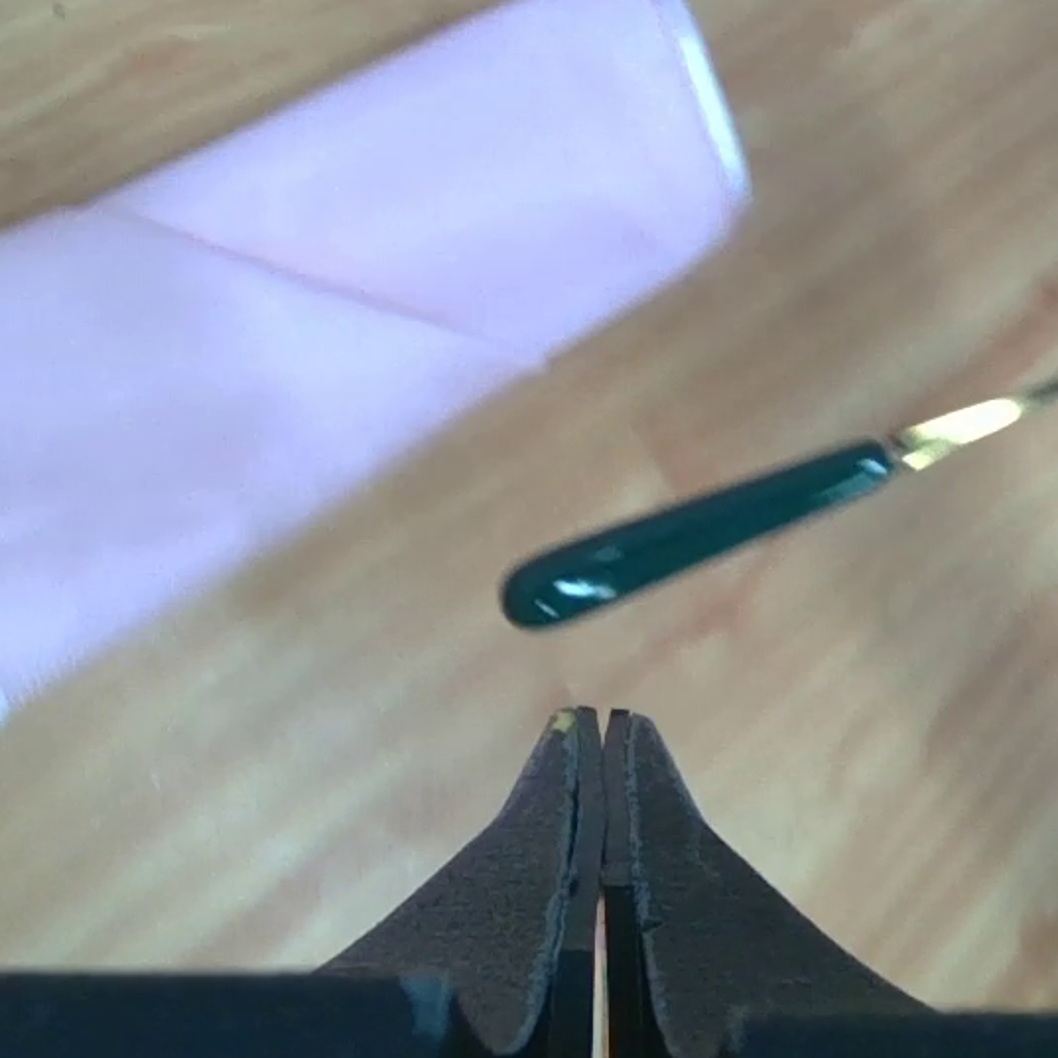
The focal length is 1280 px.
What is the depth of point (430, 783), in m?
0.334
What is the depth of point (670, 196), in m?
0.353
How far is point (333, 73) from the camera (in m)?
0.328
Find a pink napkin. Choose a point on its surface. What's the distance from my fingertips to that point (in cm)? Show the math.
Where the fingertips would meet: pixel (604, 749), depth ≈ 14.9 cm
Pink napkin: pixel (54, 412), depth ≈ 26.5 cm
Forward = object depth − fingertip depth = 26.5 − 14.9 = 11.6 cm
Right of the fingertips ≈ -11.5 cm
Down from the fingertips ≈ -5.5 cm
Total distance = √(forward² + right² + down²) = √(11.6² + (-11.5)² + (-5.5)²) = 17.2 cm
